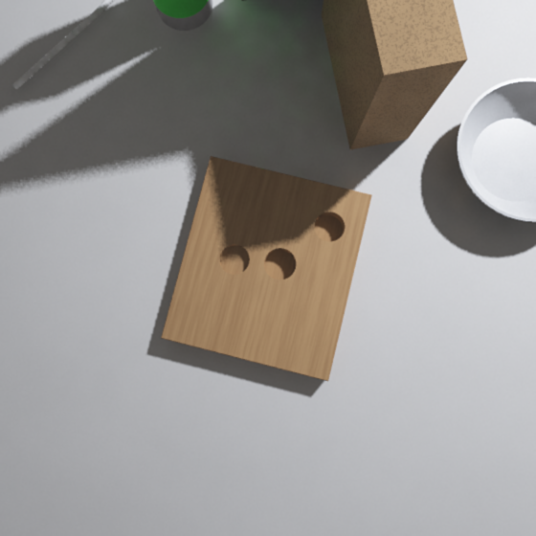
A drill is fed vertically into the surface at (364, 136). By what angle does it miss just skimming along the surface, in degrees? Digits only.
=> 0
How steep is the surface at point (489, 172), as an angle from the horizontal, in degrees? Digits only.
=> 0
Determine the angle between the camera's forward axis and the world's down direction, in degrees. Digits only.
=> 6
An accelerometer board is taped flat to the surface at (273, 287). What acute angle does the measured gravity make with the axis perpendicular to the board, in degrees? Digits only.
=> 0
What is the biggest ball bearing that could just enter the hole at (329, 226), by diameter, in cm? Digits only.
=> 2.1
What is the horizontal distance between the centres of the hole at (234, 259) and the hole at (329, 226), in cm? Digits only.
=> 7.0
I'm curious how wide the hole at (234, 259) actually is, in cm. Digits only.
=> 2.1
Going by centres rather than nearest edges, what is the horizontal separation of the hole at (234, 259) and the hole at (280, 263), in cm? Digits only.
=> 3.2
